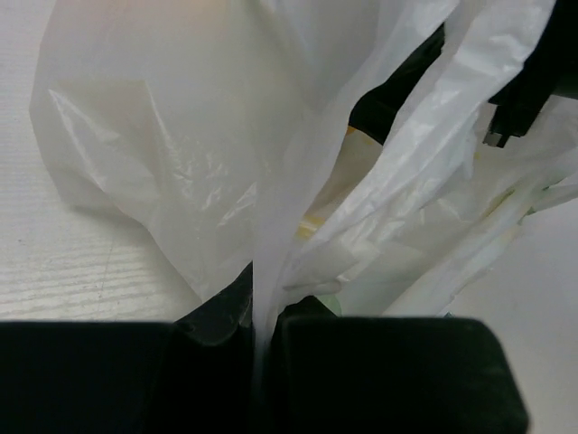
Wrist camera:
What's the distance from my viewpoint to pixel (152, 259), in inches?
8.7 inches
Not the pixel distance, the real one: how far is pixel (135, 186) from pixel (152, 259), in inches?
2.0 inches
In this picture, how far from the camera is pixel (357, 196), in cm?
9.9 centimeters
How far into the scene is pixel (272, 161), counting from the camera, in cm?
26.2 centimeters
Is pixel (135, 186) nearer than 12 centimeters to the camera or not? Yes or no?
No
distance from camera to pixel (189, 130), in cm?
26.0 centimeters
